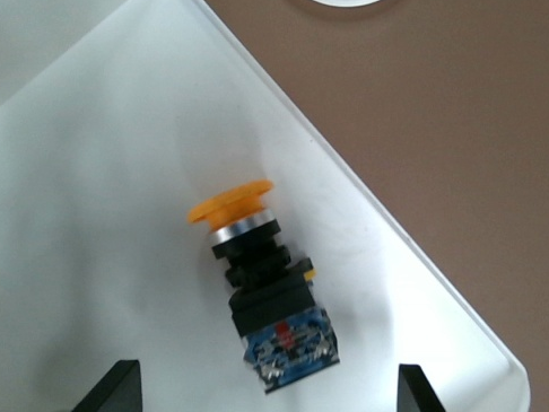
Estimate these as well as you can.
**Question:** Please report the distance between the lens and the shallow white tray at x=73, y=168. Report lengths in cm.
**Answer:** Roughly 22.1cm.

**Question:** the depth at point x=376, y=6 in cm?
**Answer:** Roughly 41.7cm.

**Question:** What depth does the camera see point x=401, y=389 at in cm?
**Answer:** Roughly 13.6cm.

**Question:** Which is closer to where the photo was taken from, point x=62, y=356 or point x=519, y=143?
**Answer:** Point x=62, y=356.

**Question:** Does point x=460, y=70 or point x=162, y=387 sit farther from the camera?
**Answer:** Point x=460, y=70.

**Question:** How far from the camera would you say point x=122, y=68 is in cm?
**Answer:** Roughly 21.9cm.

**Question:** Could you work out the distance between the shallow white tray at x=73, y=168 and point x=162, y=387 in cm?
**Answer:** Roughly 11.6cm.

